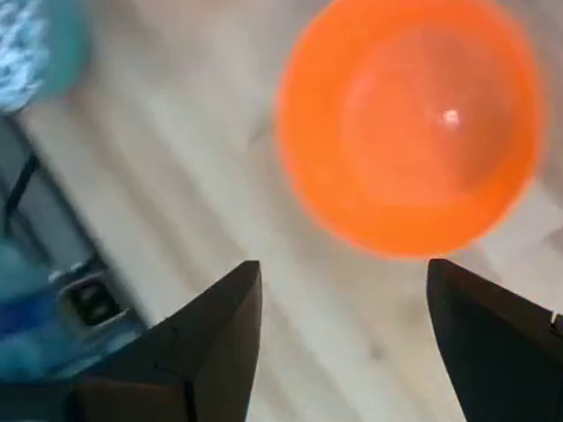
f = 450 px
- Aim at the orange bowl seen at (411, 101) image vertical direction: up
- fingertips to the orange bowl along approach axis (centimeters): 13.7
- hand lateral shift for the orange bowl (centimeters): right 4.0
